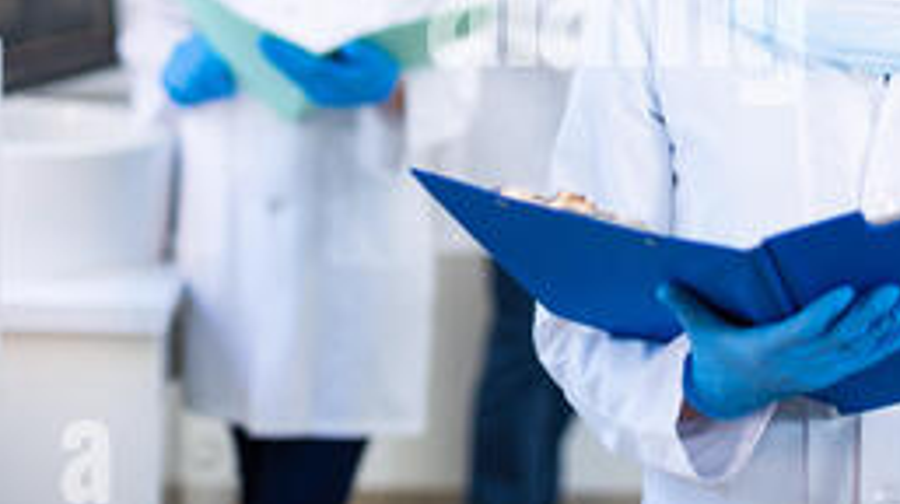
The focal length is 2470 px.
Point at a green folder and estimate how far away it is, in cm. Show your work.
Location: (271, 78)
Endpoints: (197, 29), (474, 33)
Span in pixels = √((474 − 197)² + (33 − 29)²) = 277 px
Physical span ≈ 29.8 cm
Distance = focal length × physical span / span in pixels = 2470 × 29.8 / 277 = 265.7 cm
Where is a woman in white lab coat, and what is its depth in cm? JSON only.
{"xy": [838, 124], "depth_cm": 183.6}
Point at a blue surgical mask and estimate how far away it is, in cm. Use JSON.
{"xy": [852, 29], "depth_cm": 183.0}
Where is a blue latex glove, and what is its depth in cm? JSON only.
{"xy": [786, 348], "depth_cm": 170.3}
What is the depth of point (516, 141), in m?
3.498
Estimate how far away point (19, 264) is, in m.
2.716
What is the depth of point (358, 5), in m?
2.860
